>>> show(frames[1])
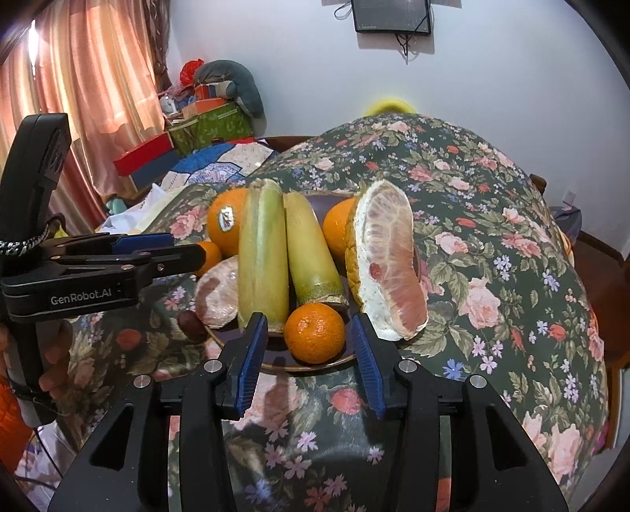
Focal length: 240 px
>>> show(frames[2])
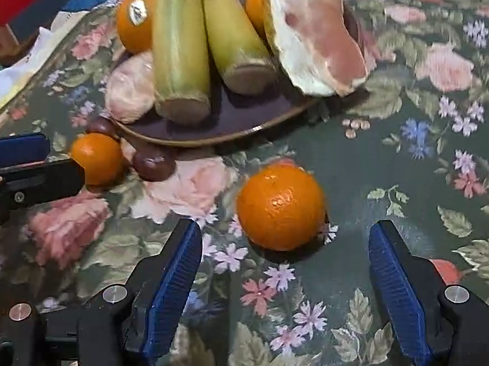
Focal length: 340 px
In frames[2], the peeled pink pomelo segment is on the right.
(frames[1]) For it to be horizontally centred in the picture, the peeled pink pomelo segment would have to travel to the right.
